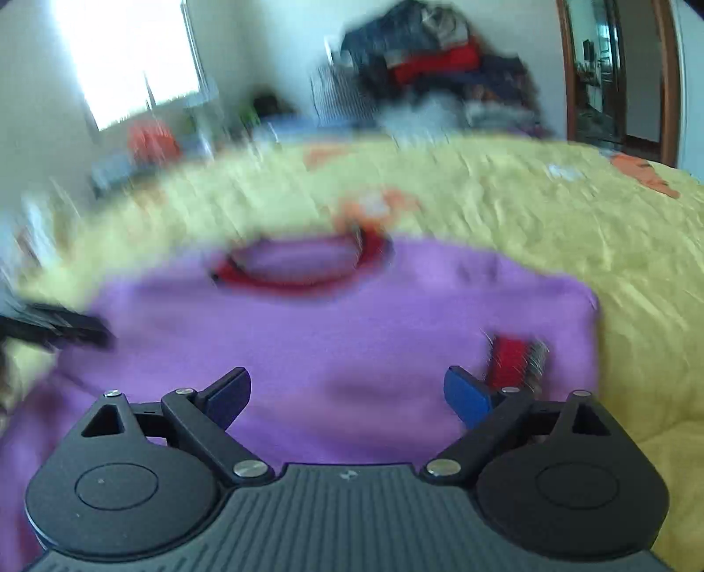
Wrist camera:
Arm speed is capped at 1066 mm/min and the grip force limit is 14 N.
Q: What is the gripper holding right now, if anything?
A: Nothing; its jaws are open.
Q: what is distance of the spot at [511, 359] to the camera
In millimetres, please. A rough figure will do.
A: ~149 mm.
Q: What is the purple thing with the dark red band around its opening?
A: A piece of clothing.
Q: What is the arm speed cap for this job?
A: 1066 mm/min
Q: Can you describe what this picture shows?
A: An open gripper faces a purple garment with red trim laid on a yellow bedspread, with a heap of clothes, a bright window and a doorway behind.
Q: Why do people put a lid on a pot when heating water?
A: The lid keeps heat and steam in, so the water boils sooner.
